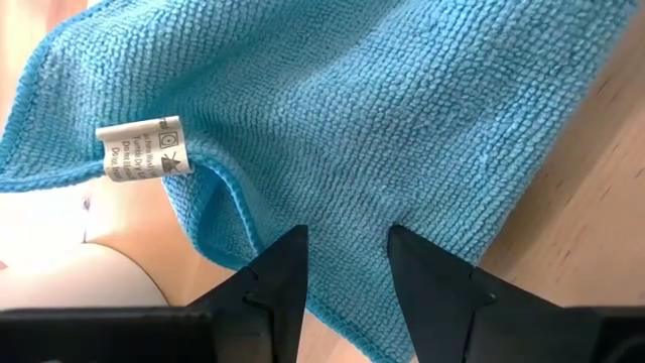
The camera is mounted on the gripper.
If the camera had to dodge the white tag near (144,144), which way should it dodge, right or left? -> right
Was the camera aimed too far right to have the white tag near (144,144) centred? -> yes
